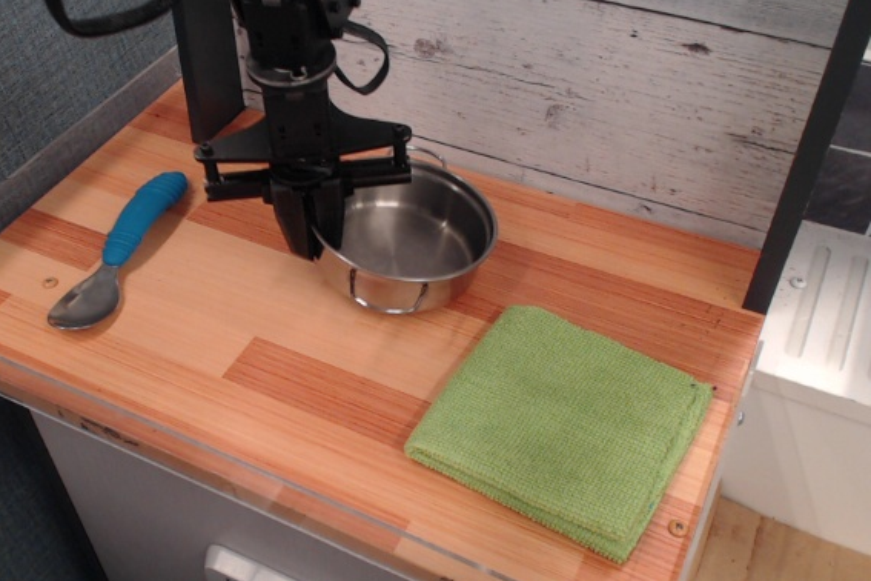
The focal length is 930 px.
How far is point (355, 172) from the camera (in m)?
0.46
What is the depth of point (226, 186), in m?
0.46
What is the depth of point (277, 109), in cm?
41.8
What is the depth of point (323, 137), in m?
0.43
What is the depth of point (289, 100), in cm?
41.5
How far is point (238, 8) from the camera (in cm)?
39.6
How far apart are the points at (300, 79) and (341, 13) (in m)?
0.03
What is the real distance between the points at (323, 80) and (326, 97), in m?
0.01
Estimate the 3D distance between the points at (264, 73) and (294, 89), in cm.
1.6
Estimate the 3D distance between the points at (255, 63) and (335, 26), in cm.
3.9
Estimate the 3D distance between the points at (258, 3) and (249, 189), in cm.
10.2
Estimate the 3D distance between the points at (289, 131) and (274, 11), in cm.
6.0
